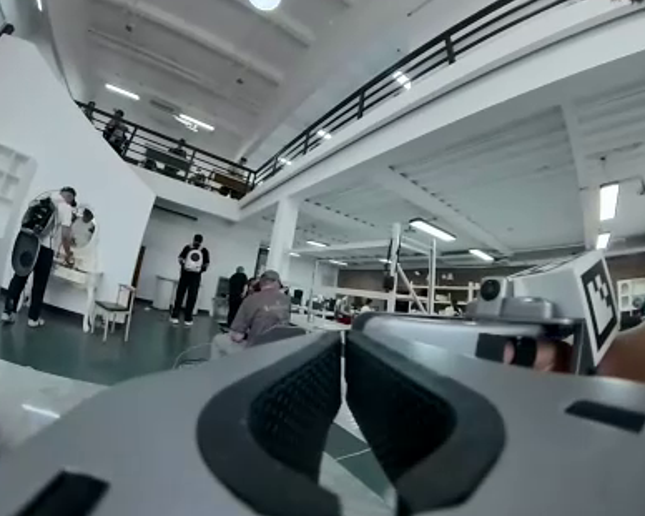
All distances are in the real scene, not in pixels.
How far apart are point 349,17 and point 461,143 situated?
3.637 metres

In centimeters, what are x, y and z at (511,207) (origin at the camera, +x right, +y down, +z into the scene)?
(276.5, -64.5, 306.1)

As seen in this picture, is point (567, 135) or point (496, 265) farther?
point (496, 265)

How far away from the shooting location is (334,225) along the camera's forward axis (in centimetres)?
504.6

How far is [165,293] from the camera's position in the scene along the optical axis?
5243 millimetres

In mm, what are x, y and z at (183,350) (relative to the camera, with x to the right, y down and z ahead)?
(-1825, 1270, 3144)

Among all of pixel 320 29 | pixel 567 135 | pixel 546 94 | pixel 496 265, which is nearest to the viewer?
pixel 546 94

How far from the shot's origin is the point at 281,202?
11.908 feet

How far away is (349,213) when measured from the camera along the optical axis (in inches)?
179.36

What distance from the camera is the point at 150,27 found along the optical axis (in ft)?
11.819

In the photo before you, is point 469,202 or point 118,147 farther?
point 118,147

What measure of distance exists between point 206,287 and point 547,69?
6.519 m

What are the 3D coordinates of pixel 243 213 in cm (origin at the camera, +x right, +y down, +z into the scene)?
(-167.4, -89.3, 514.3)

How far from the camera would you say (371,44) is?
310.6cm

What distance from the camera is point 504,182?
2490mm

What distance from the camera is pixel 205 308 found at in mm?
5695

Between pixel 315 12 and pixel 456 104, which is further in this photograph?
pixel 315 12

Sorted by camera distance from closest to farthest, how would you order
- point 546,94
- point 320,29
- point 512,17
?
1. point 546,94
2. point 512,17
3. point 320,29

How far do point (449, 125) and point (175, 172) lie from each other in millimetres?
5552

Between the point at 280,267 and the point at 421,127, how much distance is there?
2.559 meters

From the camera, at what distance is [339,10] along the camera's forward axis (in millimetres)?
3367

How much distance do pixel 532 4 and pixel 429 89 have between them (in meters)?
1.315

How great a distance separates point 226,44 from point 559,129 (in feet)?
21.146
